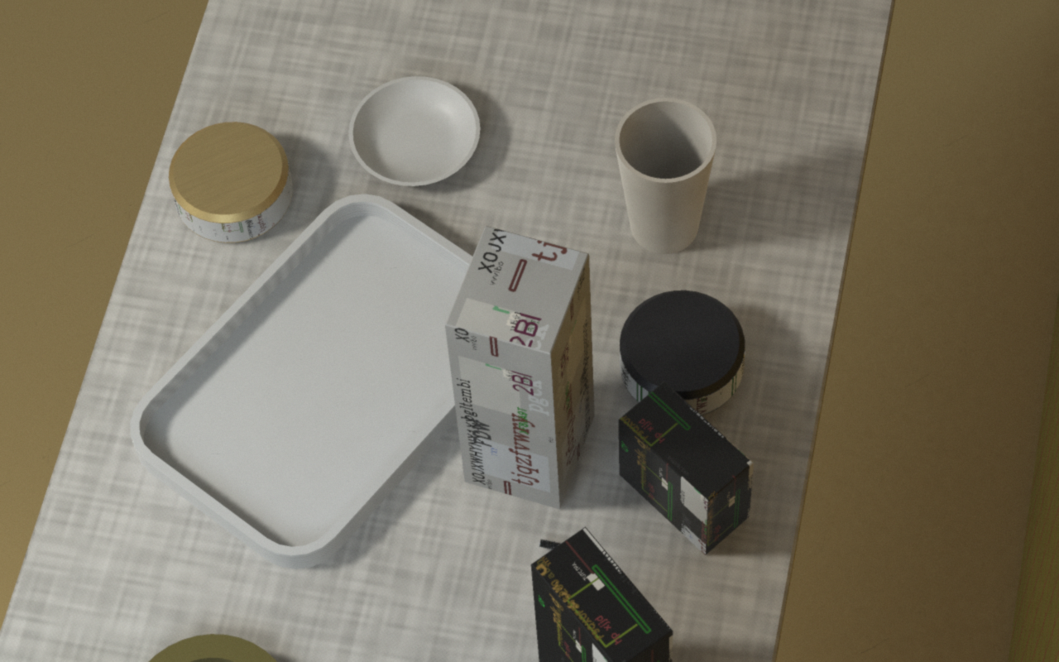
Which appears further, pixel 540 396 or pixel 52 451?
pixel 52 451

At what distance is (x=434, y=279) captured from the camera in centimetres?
192.5

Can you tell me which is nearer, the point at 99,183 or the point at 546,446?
the point at 546,446

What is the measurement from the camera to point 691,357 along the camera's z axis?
6.070 feet

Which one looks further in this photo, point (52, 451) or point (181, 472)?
point (52, 451)

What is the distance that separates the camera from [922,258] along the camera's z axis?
2760 millimetres

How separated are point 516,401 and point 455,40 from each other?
16.01 inches

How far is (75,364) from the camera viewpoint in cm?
273.5

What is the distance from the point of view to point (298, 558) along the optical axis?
5.935 feet

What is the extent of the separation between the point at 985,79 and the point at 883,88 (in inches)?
4.23

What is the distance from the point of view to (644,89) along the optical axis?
2.002 metres

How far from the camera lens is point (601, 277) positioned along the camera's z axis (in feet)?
6.315

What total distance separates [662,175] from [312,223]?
0.248 meters

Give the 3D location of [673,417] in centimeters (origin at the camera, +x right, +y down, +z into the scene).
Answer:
(9.3, 5.6, 177.7)

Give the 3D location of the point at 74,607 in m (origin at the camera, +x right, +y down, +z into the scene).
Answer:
(-0.300, 0.183, 1.814)

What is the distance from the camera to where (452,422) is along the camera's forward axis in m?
1.869

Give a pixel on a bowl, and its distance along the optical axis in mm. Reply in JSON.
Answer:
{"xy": [414, 131], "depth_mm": 1987}

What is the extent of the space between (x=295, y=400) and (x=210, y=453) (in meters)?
0.069

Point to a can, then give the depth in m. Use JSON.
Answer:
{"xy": [683, 348], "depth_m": 1.854}
